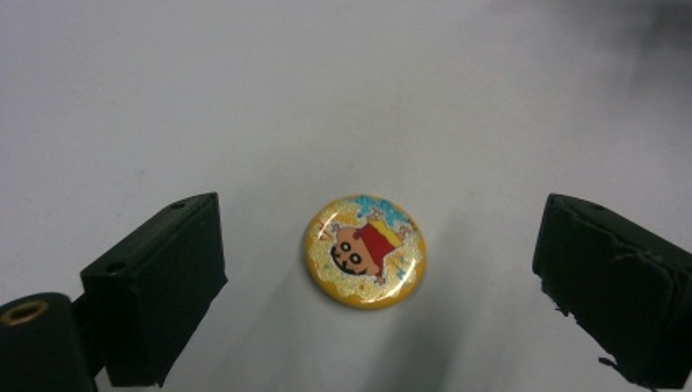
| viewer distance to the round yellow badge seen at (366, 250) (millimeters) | 128 |
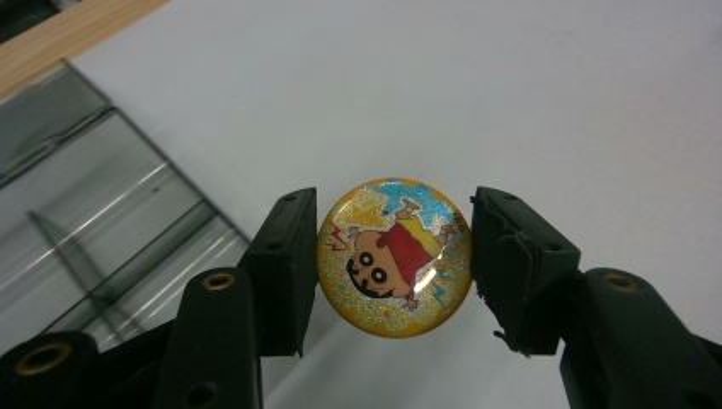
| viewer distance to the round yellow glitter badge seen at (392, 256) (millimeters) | 89 |
